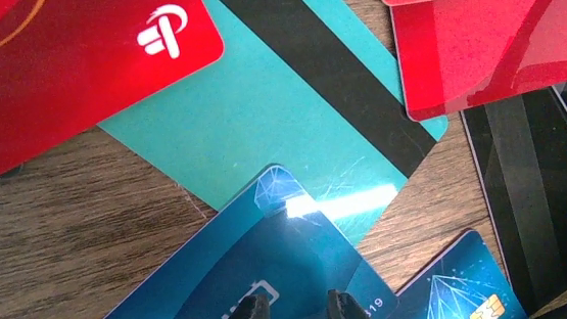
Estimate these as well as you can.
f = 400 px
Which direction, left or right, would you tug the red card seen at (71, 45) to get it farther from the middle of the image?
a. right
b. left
b

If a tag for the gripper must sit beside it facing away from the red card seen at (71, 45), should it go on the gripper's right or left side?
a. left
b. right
b

